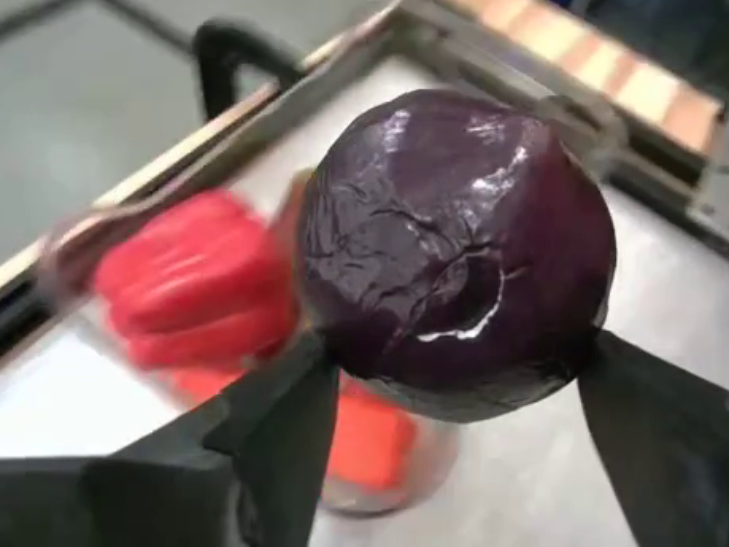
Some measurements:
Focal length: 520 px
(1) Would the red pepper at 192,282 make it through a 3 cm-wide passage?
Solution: No
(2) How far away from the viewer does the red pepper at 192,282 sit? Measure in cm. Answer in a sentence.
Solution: The distance from the camera to the red pepper at 192,282 is 20.8 cm.
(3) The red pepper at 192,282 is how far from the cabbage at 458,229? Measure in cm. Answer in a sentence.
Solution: The real-world distance between the cabbage at 458,229 and the red pepper at 192,282 is approximately 15.6 cm.
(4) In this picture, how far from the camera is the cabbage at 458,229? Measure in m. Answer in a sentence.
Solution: The camera is separated from the cabbage at 458,229 by 0.086 m.
